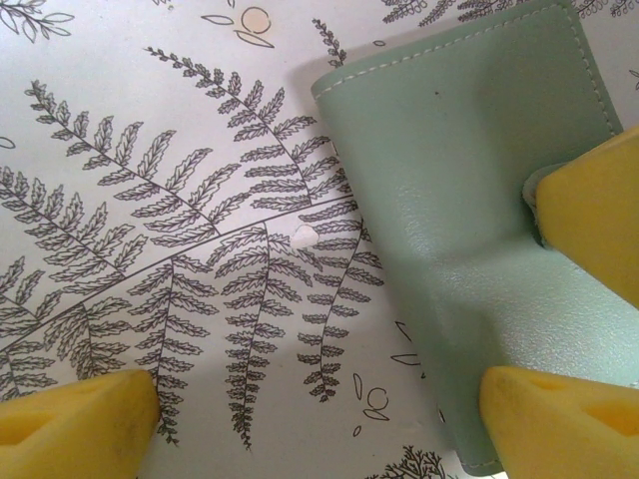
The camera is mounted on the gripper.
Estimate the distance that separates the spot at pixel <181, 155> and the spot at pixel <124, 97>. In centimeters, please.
Around 2.0 cm
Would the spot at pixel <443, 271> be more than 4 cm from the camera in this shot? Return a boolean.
True
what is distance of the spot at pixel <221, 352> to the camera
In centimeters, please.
Around 9.7 cm
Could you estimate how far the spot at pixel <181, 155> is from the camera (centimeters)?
Around 9.7 cm
